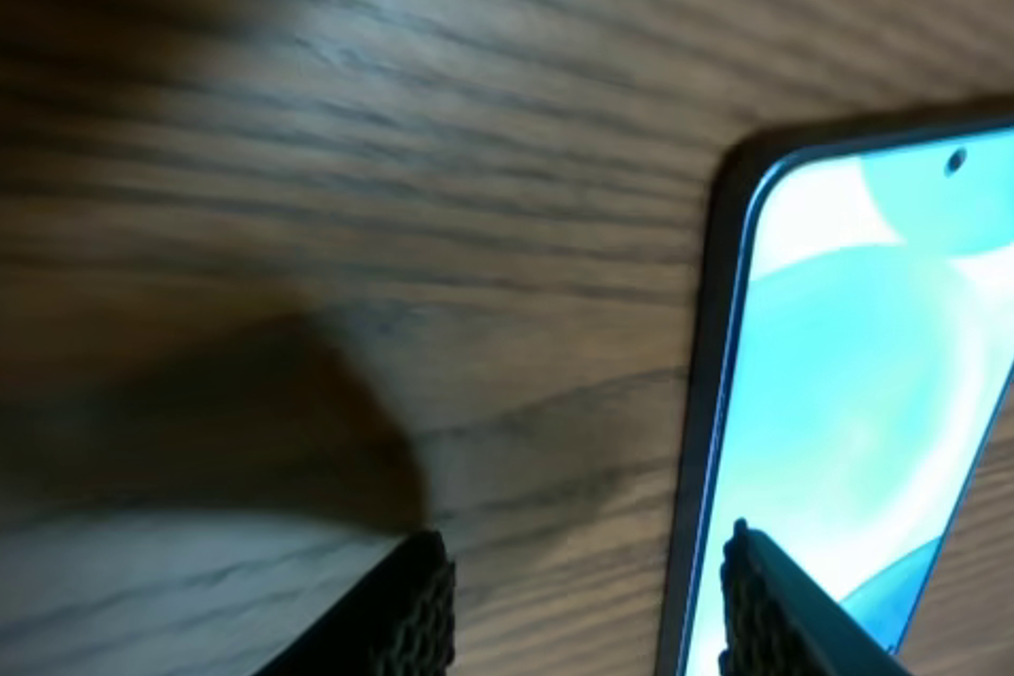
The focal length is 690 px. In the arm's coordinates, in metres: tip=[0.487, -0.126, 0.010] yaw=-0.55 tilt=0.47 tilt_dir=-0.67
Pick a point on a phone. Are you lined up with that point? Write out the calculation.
Phone: at (891, 217)
Spot straight below the gripper: (519, 500)
Offset right in the picture ≈ 0.056 m
Offset up in the picture ≈ 0.041 m
Picture right, in the arm's axes = (cos(yaw), sin(yaw)) = (cos(-0.55), sin(-0.55)) = (0.853, -0.523)
Picture up, in the arm's axes = (-sin(yaw), cos(yaw)) = (0.523, 0.853)
Move = offset right × picture right + offset up × picture up = 0.056 × (0.853, -0.523) + 0.041 × (0.523, 0.853) = (0.069, 0.006) m
Target = tip + move = (0.487, -0.126) + (0.069, 0.006) = (0.556, -0.120) m
Length of the move = √(0.069² + 0.006²) = 0.069 m
Lined up (within 0.02 m)? 0.069 ≥ 0.02, so no
